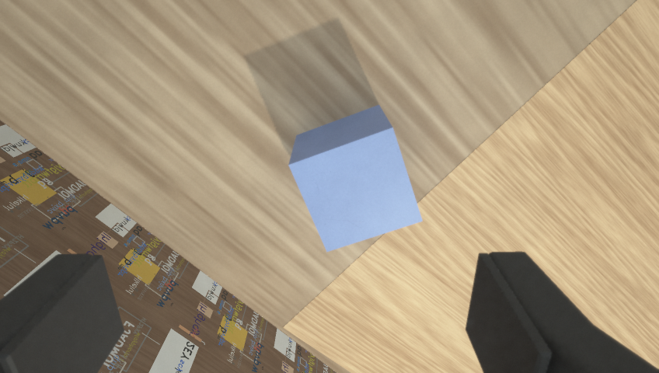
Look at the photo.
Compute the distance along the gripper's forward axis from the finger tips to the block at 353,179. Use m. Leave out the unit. 0.062
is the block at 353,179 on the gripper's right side Yes
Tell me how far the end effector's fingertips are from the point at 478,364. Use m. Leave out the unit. 0.201
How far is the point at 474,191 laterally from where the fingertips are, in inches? right: 3.3
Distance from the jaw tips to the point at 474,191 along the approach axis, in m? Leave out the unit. 0.104
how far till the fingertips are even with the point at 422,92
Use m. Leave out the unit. 0.105
